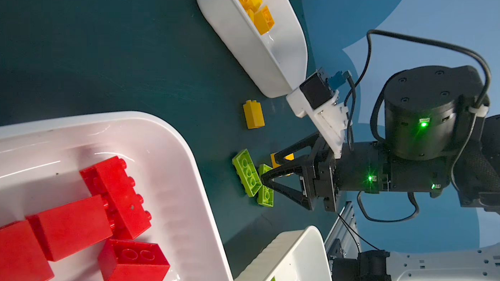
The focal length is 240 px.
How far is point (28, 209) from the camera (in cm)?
17.0
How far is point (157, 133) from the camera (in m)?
0.199
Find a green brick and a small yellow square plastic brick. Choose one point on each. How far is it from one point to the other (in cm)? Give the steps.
Green brick: pixel (242, 161), depth ≈ 35.6 cm
Small yellow square plastic brick: pixel (252, 106), depth ≈ 39.0 cm
Offset in the image plane ≈ 8.5 cm
Depth offset = 39.0 − 35.6 = 3.4 cm
Total distance = √(offset in the image plane² + depth offset²) = √(8.5² + 3.4²) = 9.2 cm
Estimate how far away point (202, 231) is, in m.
0.228
